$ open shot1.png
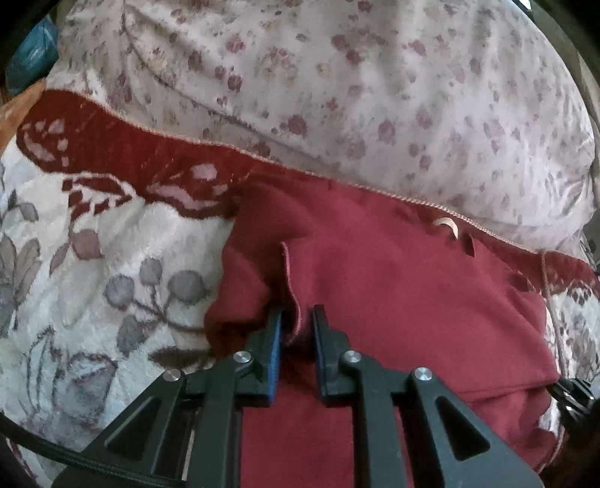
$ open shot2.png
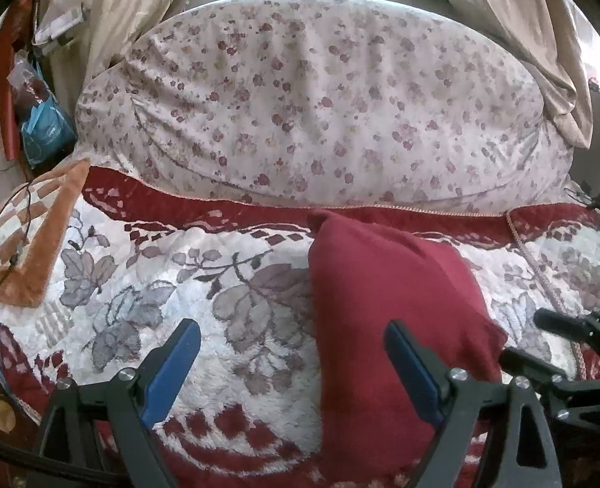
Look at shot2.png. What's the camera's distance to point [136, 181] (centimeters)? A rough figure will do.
47 centimetres
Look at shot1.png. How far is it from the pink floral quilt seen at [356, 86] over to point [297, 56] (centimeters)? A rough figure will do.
8 centimetres
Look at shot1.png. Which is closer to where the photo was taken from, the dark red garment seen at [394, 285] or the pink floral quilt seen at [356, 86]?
The dark red garment
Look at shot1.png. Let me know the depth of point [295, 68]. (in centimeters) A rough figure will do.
21 centimetres
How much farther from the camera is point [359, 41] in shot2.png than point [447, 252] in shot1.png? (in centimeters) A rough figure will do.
21 centimetres
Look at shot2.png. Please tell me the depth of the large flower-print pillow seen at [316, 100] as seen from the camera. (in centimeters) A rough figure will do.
46 centimetres
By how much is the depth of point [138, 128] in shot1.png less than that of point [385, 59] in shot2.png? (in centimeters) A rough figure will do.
20 centimetres
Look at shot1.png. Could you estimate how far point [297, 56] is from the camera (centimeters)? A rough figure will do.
21 centimetres
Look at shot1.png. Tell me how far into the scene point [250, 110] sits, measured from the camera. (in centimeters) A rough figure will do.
24 centimetres
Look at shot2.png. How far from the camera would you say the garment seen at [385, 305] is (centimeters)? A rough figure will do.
20 centimetres
